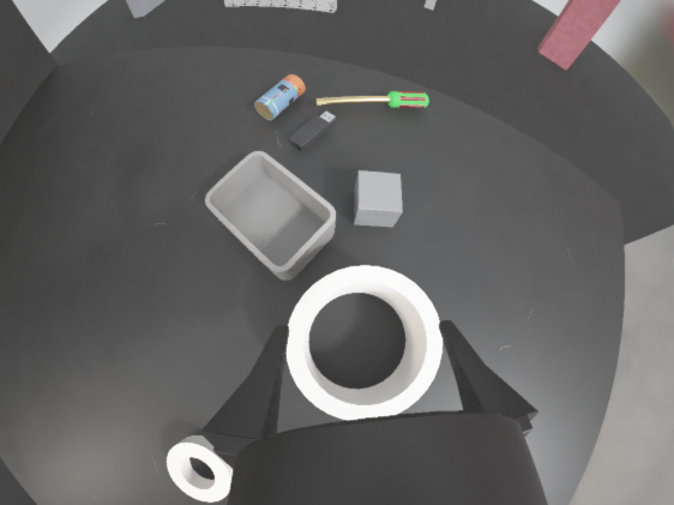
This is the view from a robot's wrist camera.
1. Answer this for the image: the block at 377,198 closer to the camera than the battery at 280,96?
yes
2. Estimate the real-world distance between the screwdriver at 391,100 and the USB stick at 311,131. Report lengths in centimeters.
9.2 cm
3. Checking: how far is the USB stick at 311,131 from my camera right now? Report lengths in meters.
0.243 m
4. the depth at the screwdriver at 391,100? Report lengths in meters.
0.254 m
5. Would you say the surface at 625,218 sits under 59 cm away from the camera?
no
